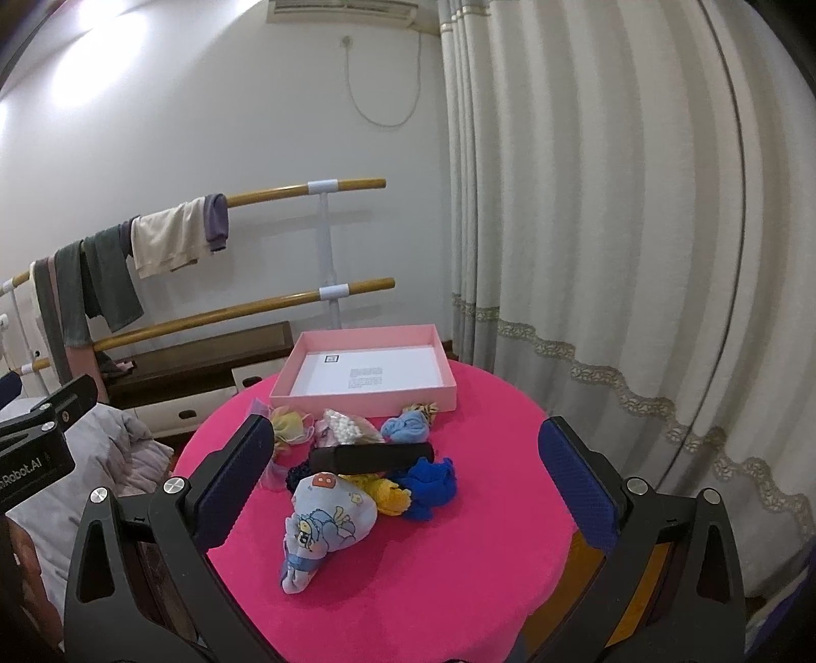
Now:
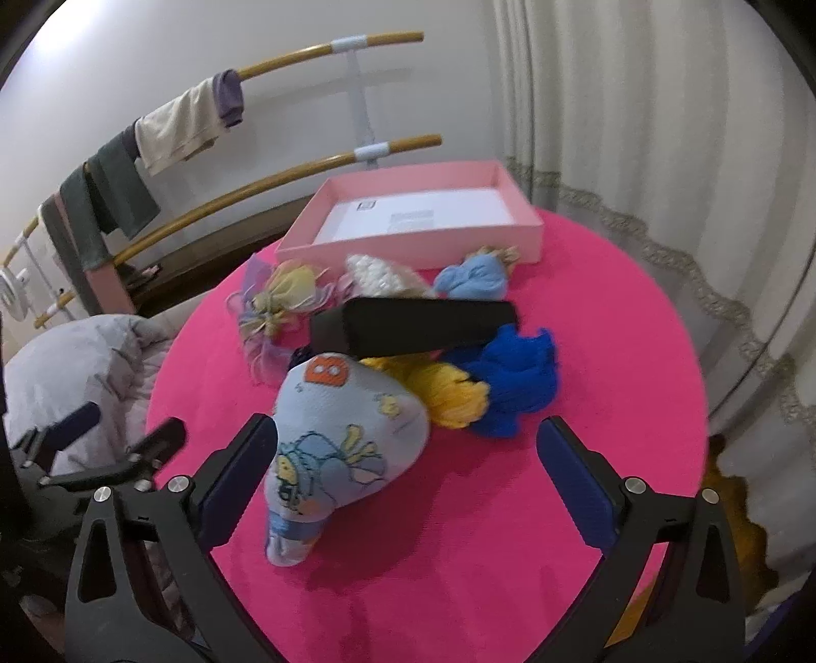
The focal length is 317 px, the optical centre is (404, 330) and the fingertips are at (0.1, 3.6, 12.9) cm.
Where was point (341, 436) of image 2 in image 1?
[333, 511]
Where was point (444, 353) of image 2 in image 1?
[386, 473]
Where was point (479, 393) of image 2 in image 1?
[405, 495]
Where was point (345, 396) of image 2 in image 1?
[334, 493]
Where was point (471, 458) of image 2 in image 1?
[403, 531]
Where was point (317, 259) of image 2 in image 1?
[300, 406]
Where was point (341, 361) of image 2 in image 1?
[331, 476]
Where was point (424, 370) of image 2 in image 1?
[374, 482]
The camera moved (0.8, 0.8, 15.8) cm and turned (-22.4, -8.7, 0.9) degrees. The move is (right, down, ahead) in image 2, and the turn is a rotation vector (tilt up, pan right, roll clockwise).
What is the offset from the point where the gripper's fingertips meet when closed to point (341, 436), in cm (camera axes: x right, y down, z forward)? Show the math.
Same point in image 1: (333, 511)
Lens distortion: too large to triangulate
Depth by eye: about 13.7 cm
Right of the camera: about -2.9 cm
Down from the camera: about 4.8 cm
From the fingertips = (right, down, depth) - fingertips = (-2.9, 4.8, 13.7) - (0.1, 3.6, 12.9) = (-3.0, 1.2, 0.8) cm
Between the fingers? maybe
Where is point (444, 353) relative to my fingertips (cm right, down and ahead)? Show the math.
Same point in image 1: (386, 473)
Lens distortion: too large to triangulate
Depth by eye: about 19.9 cm
Right of the camera = (x - centre x) * depth / focal length = (444 - 404) * 19.9 / 317 = 2.5 cm
Down from the camera = (y - centre y) * depth / focal length = (353 - 330) * 19.9 / 317 = 1.4 cm
From the fingertips = (right, down, depth) - fingertips = (2.5, 1.4, 19.9) - (0.1, 3.6, 12.9) = (2.4, -2.2, 7.0) cm
Between the fingers? no
